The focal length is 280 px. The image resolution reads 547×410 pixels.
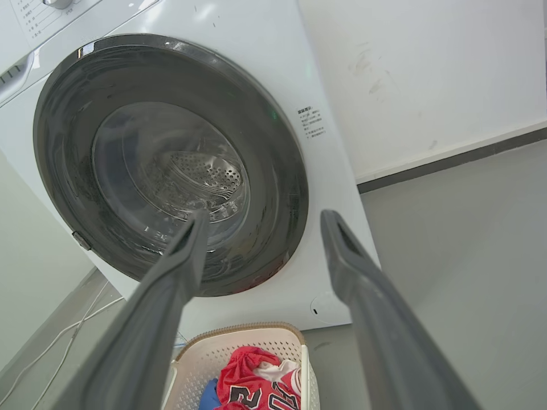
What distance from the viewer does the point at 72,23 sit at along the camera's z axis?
1.245ft

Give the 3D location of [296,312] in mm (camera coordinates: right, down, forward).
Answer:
(51, 246, 646)

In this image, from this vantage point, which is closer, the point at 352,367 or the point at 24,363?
the point at 352,367

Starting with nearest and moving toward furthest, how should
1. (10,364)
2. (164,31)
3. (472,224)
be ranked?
1. (164,31)
2. (472,224)
3. (10,364)

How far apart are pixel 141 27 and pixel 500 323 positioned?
2.663 ft

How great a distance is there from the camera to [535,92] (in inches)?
34.91

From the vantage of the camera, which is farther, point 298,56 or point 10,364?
point 10,364

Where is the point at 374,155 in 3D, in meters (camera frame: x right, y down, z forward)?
(0.367, -0.182, 1.051)

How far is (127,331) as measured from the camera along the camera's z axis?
0.06m

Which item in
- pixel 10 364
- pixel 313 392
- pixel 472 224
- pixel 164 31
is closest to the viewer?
pixel 164 31

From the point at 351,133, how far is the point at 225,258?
69.8cm

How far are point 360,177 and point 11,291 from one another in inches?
56.64

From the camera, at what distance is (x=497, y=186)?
2.865 ft

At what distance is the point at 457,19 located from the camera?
80.9 centimetres

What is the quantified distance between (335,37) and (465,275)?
2.482ft

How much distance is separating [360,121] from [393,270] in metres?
0.52

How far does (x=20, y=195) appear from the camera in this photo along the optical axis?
1132 mm

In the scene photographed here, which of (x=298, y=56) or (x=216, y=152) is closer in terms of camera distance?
(x=298, y=56)

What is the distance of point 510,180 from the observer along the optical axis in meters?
0.87

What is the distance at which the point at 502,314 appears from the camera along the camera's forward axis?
0.57m

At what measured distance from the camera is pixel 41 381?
36.75 inches

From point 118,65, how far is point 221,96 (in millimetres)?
150

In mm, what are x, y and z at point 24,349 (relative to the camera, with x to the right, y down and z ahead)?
(-977, 572, 1022)
